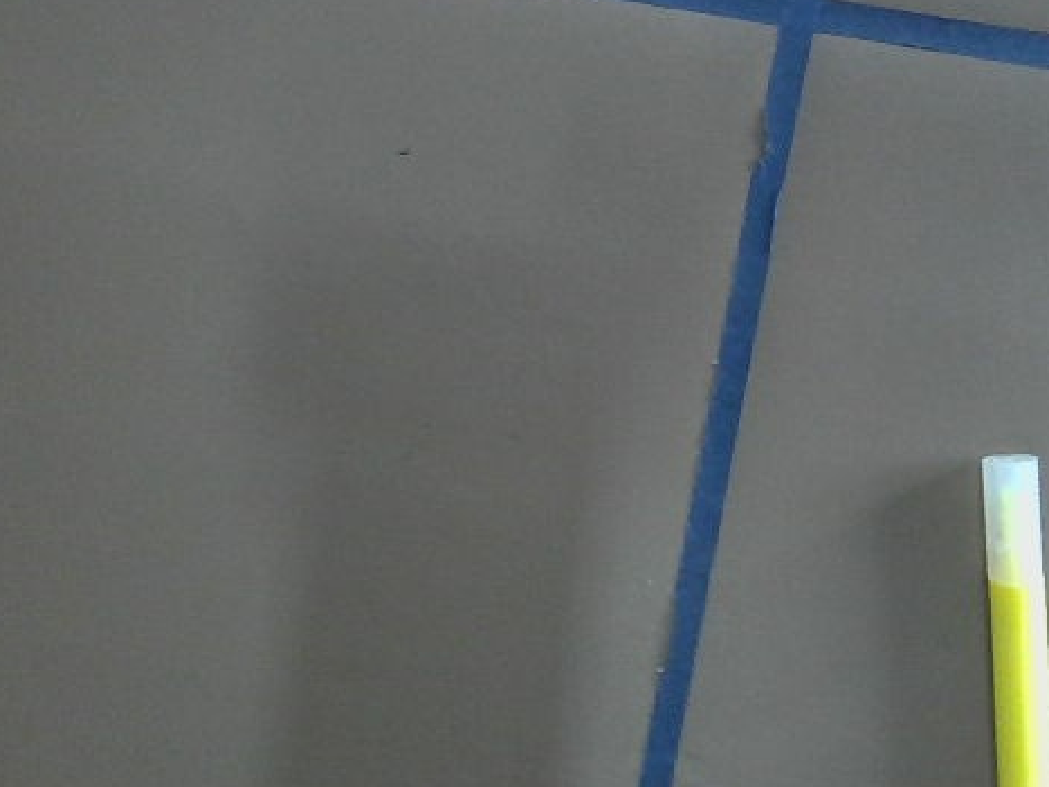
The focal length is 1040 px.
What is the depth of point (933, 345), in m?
0.308
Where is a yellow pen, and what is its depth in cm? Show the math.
Position in the image: (1023, 689)
Edges: (991, 663), (1047, 661)
Apparent size = √((1047 - 991)² + (663 - 661)²) = 56 px
Real size ≈ 1.6 cm
Distance from the camera = focal length · real size / apparent size = 1040 · 1.6 / 56 = 29.7 cm
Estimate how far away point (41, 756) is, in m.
0.324
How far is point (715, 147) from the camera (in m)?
0.309
